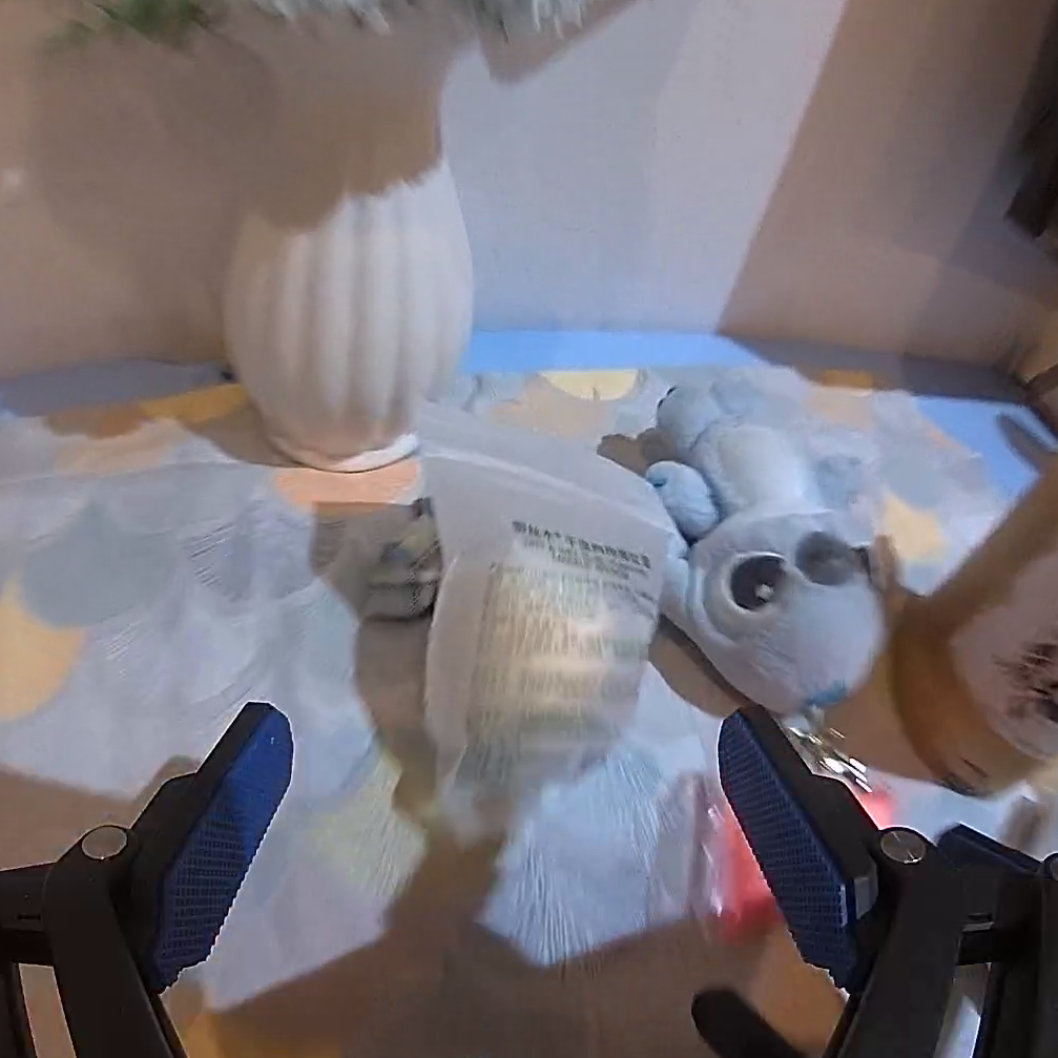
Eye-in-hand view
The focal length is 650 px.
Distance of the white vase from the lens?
7 inches.
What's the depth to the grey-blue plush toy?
7 inches.
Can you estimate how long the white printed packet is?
4 inches.
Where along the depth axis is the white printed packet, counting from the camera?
6 inches.
